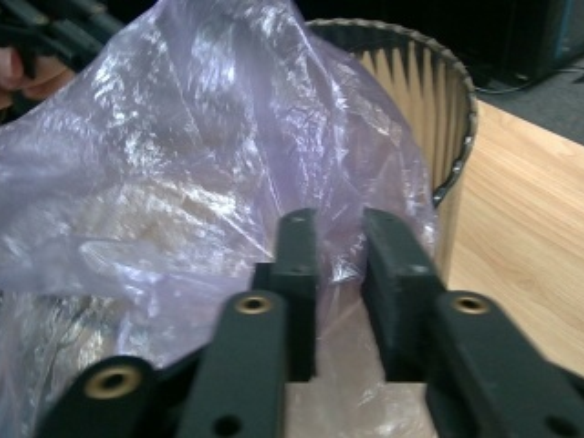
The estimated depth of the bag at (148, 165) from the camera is 183 mm.
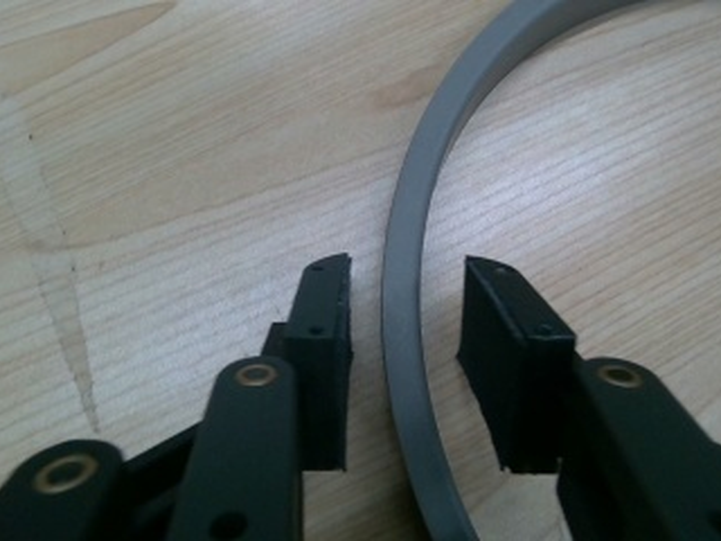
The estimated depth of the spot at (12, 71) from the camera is 129 mm.
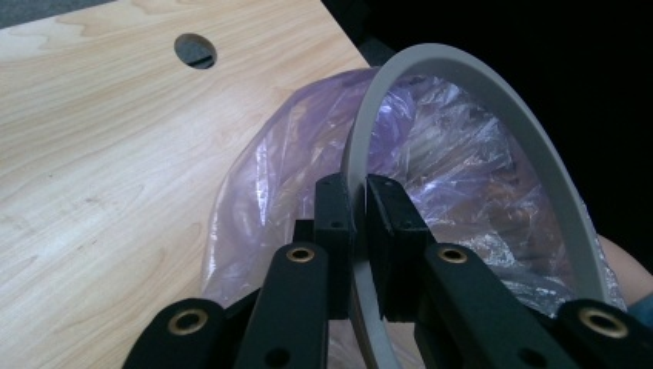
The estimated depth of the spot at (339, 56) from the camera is 528 mm.
